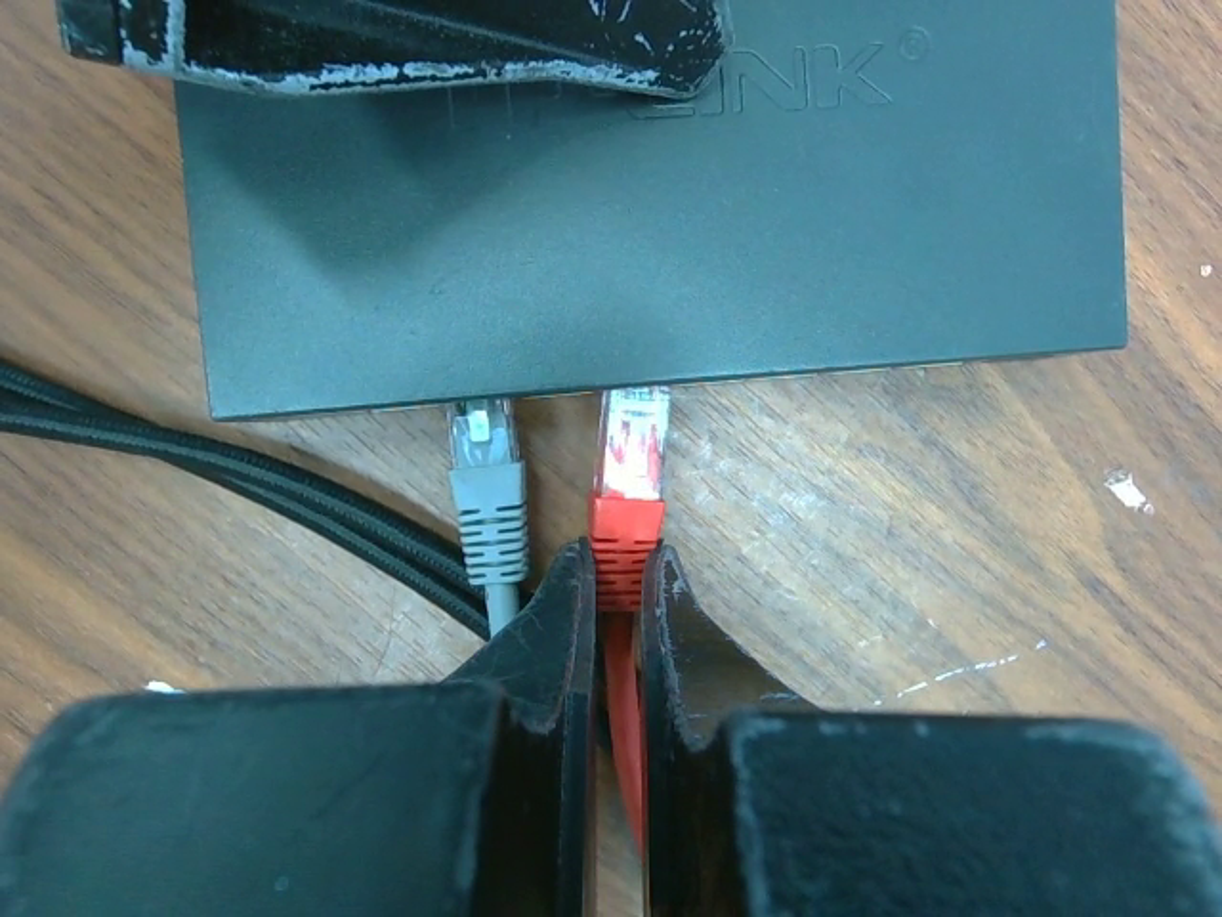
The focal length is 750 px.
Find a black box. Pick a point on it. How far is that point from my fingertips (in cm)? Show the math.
Where the fingertips would meet: pixel (619, 560), depth ≈ 14.9 cm
Black box: pixel (884, 190), depth ≈ 12.7 cm
Forward = object depth − fingertip depth = 12.7 − 14.9 = -2.2 cm
Right of the fingertips ≈ 4.5 cm
Down from the fingertips ≈ -6.6 cm
Distance = √(forward² + right² + down²) = √((-2.2)² + 4.5² + (-6.6)²) = 8.3 cm
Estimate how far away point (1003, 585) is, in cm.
15.9
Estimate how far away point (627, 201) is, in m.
0.125
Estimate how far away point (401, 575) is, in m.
0.146
